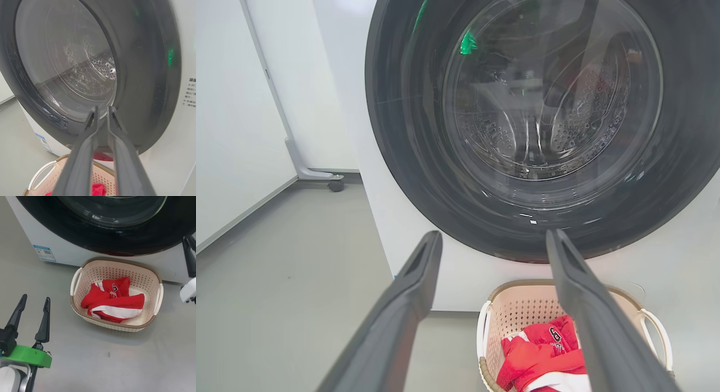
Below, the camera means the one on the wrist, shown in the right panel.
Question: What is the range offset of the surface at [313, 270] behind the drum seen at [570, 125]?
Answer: about 38.0 cm

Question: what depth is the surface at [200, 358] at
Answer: about 56.5 cm

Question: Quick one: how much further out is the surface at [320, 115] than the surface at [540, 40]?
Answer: about 76.3 cm

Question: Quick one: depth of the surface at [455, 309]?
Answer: about 57.4 cm

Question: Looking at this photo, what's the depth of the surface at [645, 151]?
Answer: about 33.1 cm

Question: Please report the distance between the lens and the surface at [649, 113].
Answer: about 32.3 cm

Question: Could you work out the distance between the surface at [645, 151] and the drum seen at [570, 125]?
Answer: about 10.7 cm

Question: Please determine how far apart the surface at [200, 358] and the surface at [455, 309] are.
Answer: about 52.0 cm

